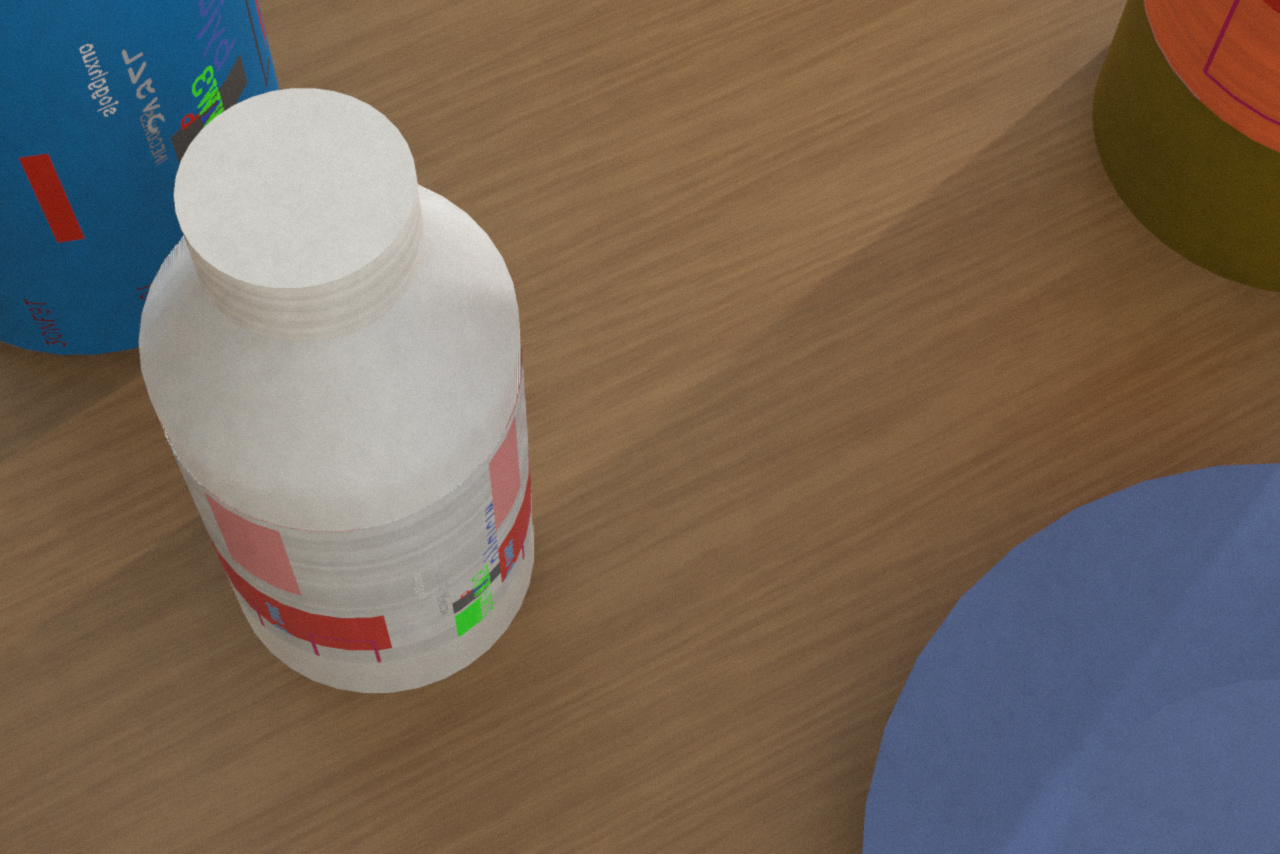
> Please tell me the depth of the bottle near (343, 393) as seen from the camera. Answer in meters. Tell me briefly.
Estimated at 0.25 m.
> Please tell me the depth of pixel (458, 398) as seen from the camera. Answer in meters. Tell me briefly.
Estimated at 0.26 m.
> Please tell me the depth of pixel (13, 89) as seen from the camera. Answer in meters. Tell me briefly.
Estimated at 0.28 m.
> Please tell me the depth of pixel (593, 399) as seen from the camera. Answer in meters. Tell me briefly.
Estimated at 0.36 m.
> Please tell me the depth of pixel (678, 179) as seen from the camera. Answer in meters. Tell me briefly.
Estimated at 0.38 m.
